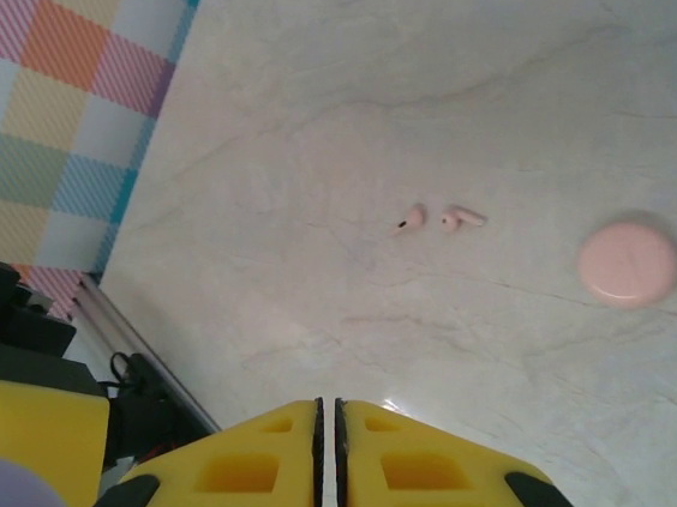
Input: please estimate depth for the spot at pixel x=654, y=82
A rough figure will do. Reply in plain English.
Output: The depth of the spot at pixel x=654, y=82 is 29 cm.
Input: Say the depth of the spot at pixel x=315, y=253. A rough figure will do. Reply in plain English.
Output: The spot at pixel x=315, y=253 sits 43 cm from the camera.
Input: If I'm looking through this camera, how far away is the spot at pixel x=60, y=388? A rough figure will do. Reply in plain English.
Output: The estimated depth of the spot at pixel x=60, y=388 from the camera is 11 cm.
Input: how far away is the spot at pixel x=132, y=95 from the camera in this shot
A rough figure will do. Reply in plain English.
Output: The spot at pixel x=132, y=95 lies at roughly 67 cm from the camera.
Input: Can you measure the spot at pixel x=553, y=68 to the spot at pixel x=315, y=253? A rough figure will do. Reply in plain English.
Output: Between the spot at pixel x=553, y=68 and the spot at pixel x=315, y=253, the distance is 24 cm.
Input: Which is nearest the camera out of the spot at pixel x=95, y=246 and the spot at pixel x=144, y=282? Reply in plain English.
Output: Between the spot at pixel x=95, y=246 and the spot at pixel x=144, y=282, the one that comes first in depth is the spot at pixel x=144, y=282.
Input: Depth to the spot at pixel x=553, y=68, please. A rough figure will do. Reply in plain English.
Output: From the viewpoint of this photo, the spot at pixel x=553, y=68 is 33 cm away.
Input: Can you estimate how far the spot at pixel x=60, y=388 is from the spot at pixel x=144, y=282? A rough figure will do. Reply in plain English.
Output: The actual distance between the spot at pixel x=144, y=282 and the spot at pixel x=60, y=388 is close to 53 cm.
